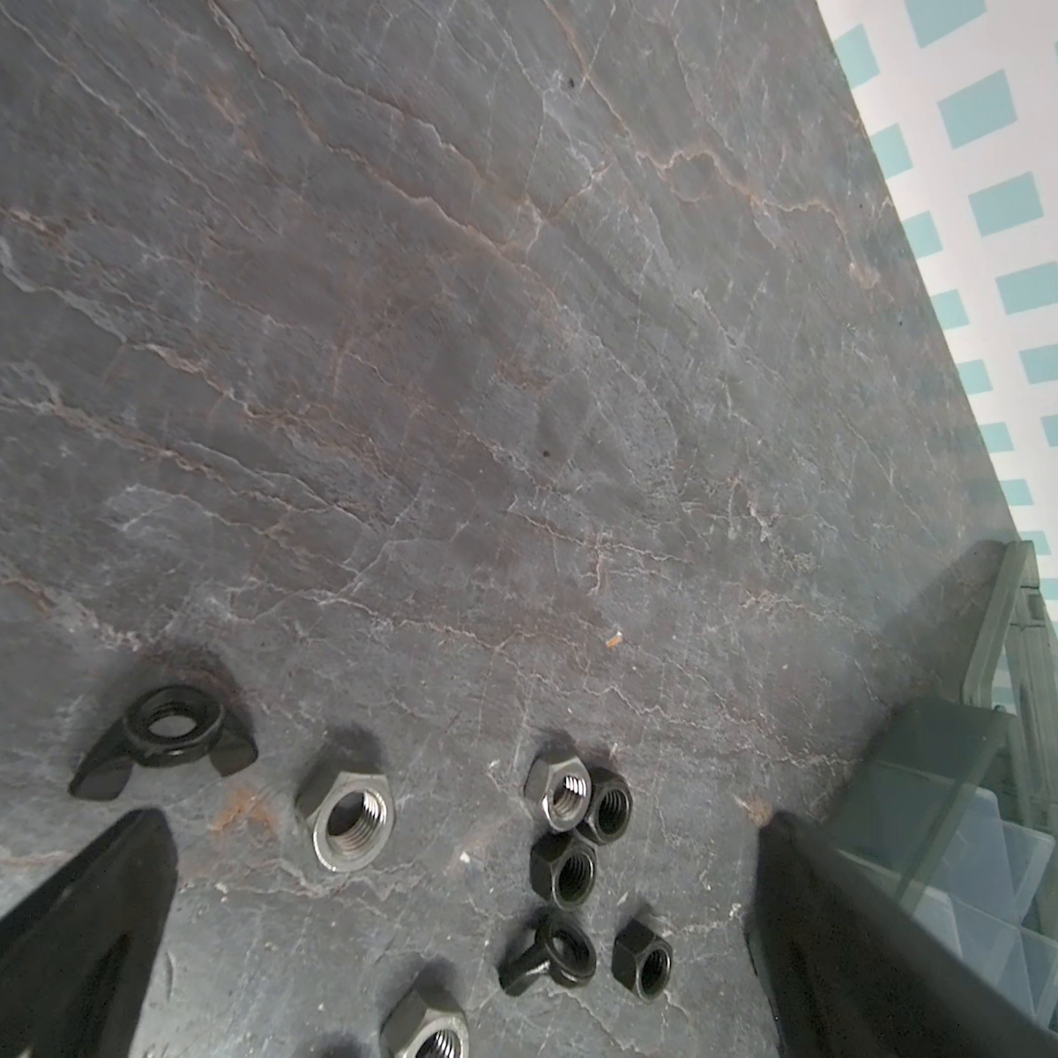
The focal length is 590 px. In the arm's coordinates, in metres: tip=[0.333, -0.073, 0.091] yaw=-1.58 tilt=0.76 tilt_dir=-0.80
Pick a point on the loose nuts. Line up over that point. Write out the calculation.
Loose nuts: pixel (342, 819)
Spot straight below the gripper: (294, 723)
Error right in the image ≈ 0.013 m
Error up in the image ≈ -0.027 m
Image right, in the arm's axes = (cos(yaw), sin(yaw)) = (cos(-1.58), sin(-1.58)) = (-0.009, -1.000)
Image up, in the arm's axes = (-sin(yaw), cos(yaw)) = (1.000, -0.009)
Move = error right · image right + error up · image up = 0.013 · (-0.009, -1.000) + (-0.027) · (1.000, -0.009) = (-0.027, -0.013) m
New position = tip + move = (0.333, -0.073) + (-0.027, -0.013) = (0.306, -0.086) m
Length of the move = √((-0.027)² + (-0.013)²) = 0.030 m
Lined up to begin with (within 0.02 m)? 0.030 ≥ 0.02, so no
